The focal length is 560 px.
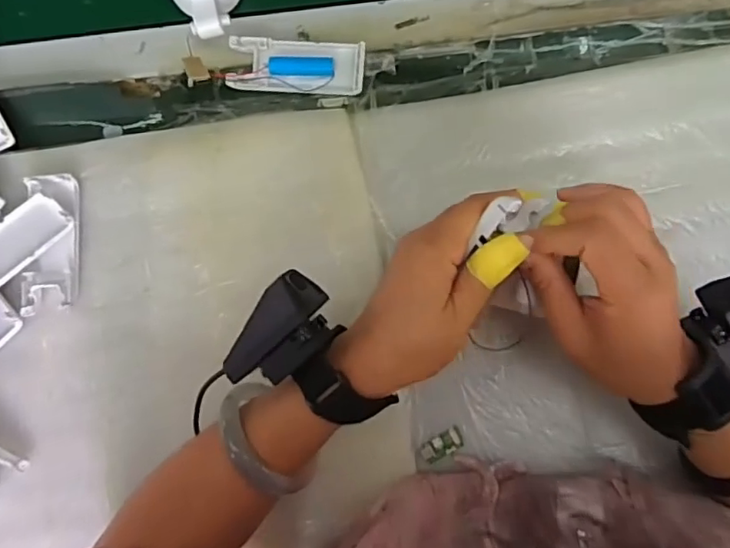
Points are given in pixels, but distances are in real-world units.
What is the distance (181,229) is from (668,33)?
394 millimetres

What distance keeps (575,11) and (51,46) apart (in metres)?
0.43

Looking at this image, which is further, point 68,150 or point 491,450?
point 68,150

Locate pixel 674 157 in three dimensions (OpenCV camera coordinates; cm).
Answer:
(22.7, -8.6, 40.0)

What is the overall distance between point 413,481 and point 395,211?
0.18 m

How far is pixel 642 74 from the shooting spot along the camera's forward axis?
1.322ft

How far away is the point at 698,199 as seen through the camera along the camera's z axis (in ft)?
1.30

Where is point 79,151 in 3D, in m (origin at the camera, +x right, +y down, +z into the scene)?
(-0.223, -0.097, 0.439)

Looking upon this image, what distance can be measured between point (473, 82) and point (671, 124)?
0.15 metres

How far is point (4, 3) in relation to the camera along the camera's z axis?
0.62 metres

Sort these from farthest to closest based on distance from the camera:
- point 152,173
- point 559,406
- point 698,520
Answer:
point 152,173 → point 559,406 → point 698,520

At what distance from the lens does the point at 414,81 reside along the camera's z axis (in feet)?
1.41

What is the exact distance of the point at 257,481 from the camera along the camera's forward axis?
0.33m

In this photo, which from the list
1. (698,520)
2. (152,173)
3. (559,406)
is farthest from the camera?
(152,173)

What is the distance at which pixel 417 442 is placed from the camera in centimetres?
39.7

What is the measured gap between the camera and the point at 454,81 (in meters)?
0.42

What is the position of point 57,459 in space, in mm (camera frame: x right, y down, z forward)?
(-221, 132, 415)

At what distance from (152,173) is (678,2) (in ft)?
1.39

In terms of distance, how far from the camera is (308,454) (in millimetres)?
338

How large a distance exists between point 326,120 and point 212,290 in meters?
0.15

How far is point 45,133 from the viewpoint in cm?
46.3

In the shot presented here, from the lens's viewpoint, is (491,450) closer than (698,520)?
No
